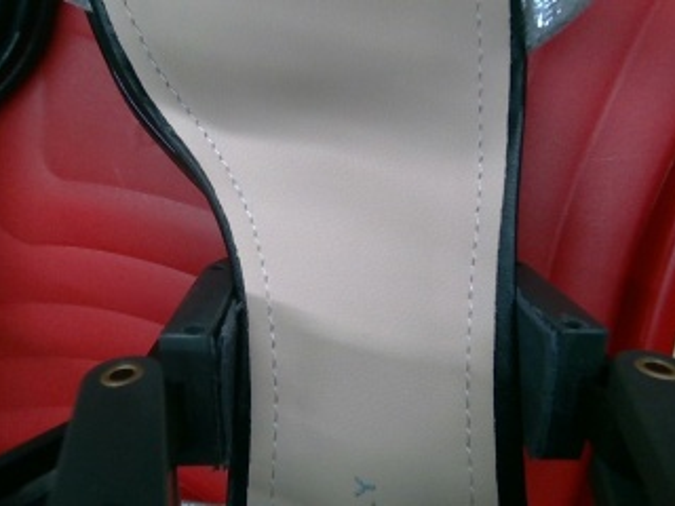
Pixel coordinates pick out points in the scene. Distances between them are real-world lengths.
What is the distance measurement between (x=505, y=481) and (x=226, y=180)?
0.069 metres

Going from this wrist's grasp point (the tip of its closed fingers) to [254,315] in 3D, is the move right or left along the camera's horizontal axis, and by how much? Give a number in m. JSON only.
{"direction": "left", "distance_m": 0.020}

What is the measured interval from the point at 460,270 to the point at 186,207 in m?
0.074

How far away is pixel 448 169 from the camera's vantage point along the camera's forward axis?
0.252ft

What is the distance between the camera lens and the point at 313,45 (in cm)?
7.0

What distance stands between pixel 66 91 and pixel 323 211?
84mm

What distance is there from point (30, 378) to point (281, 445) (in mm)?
111

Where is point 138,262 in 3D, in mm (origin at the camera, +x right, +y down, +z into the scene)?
(-55, 3, 125)

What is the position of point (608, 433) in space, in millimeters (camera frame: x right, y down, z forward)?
(39, 26, 66)

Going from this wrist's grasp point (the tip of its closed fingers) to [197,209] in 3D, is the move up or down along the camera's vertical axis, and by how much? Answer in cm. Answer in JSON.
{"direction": "up", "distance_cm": 1.8}

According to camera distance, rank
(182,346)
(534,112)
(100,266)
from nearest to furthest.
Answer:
(182,346), (534,112), (100,266)

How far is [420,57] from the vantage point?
0.072m

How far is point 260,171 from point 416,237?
2.8 centimetres

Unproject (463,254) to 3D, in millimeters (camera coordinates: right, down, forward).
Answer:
(21, 0, 78)

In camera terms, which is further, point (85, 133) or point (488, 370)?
point (85, 133)

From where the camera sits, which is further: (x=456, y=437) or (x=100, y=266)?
(x=100, y=266)

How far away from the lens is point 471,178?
77 millimetres

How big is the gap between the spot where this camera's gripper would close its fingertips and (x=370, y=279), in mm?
35

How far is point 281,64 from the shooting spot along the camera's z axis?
2.81 inches

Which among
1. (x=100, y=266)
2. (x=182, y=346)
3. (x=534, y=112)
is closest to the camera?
(x=182, y=346)

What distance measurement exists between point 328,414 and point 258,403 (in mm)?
12

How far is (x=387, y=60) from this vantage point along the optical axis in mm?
72

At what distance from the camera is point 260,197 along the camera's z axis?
0.251 feet

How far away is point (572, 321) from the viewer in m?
0.070

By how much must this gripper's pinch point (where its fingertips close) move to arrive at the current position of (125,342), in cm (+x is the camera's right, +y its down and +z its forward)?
(-6.8, 2.0, 2.1)

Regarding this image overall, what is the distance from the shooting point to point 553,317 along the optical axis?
0.071 m

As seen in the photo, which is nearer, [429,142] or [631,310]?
[429,142]
